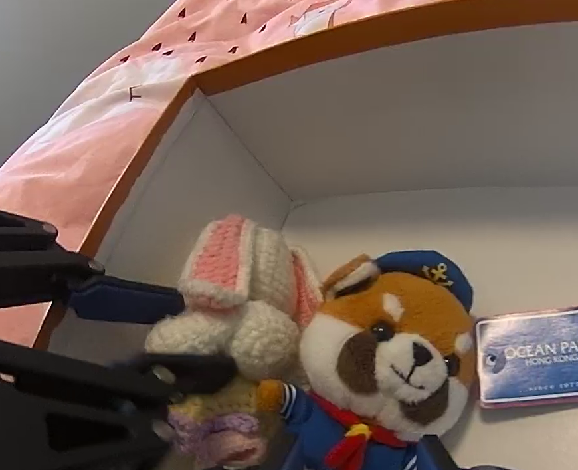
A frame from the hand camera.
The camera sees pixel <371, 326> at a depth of 0.179 m.
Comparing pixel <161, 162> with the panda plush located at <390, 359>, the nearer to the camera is the panda plush located at <390, 359>.
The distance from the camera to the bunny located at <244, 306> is 0.203 m.
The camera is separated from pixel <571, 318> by 0.181 m.
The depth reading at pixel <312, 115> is 0.259 m.
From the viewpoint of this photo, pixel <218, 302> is 0.202 m away.
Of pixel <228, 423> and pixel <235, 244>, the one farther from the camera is pixel <235, 244>.
